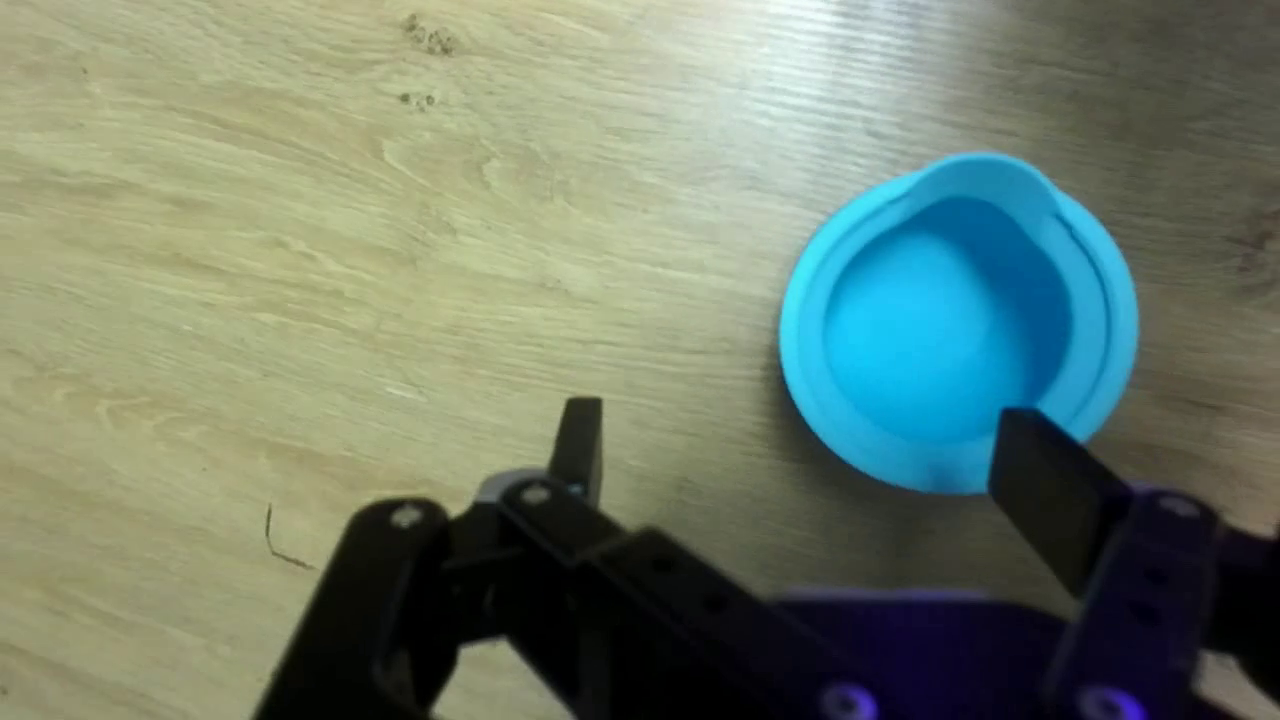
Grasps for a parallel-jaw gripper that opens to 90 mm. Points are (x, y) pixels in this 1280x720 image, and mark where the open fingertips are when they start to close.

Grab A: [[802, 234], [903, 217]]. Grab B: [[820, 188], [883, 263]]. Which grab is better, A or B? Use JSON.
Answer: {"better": "B", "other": "too_narrow"}

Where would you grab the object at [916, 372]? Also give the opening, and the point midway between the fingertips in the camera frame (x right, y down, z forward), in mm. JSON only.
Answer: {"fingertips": [[868, 125], [914, 284]], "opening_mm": 56, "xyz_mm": [84, -53, 250]}

